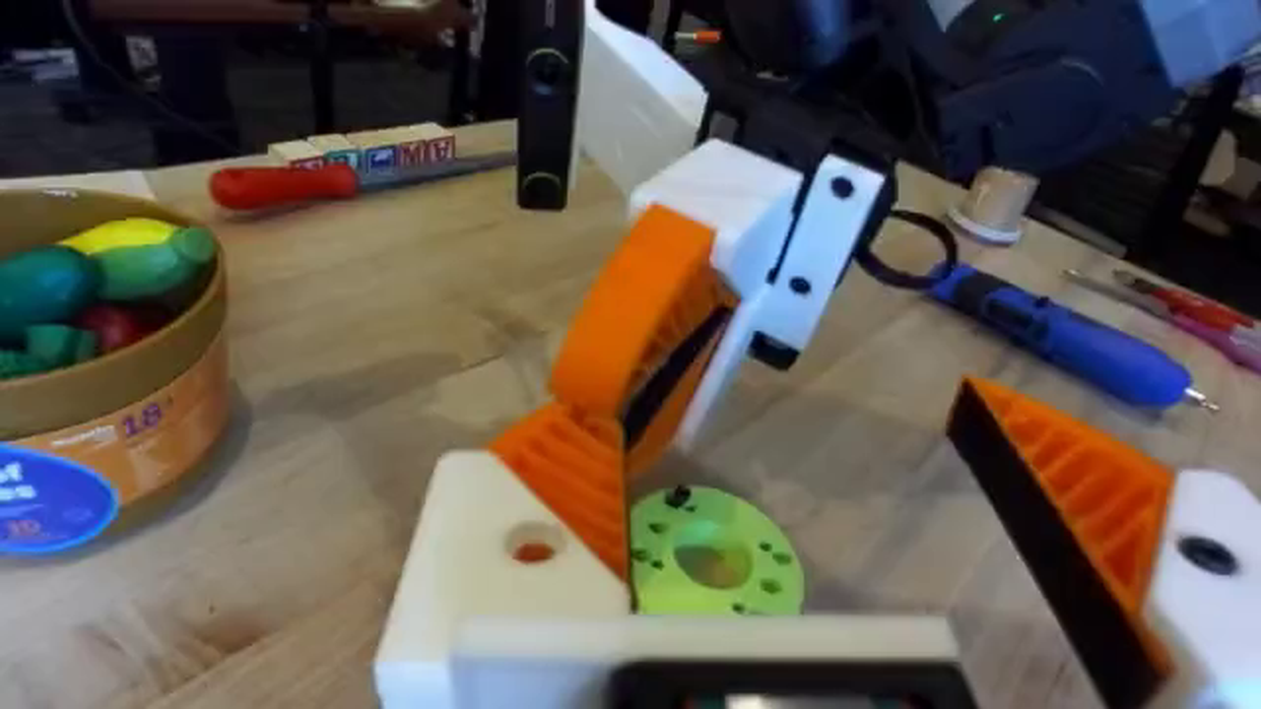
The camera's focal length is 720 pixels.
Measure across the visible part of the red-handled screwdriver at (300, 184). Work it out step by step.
Real span ≈ 20.2 cm
Opposite edges: (209, 190), (455, 176)
Span in the image = sqrt((455 - 209)^2 + (190 - 176)^2) = 246 px
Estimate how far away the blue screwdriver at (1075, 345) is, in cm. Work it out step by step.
Real span ≈ 4.3 cm
Opposite edges: (1064, 368), (1088, 319)
Span in the image = sqrt((1088 - 1064)^2 + (368 - 319)^2) = 55 px
Depth = focal length * real span / span in the image = 720 * 4.3 / 55 = 56.3 cm
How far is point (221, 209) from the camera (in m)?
0.521
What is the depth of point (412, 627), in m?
0.096
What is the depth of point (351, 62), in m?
3.310
